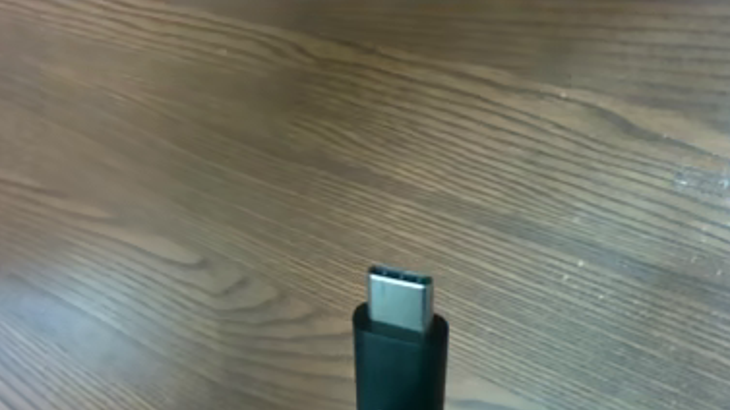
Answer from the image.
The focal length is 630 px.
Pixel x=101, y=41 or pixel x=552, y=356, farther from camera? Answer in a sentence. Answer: Pixel x=101, y=41 is more distant.
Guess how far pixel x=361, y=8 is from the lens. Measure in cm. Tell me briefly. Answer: 38.5 centimetres.
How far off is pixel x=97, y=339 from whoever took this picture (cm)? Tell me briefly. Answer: Around 49.8 centimetres.
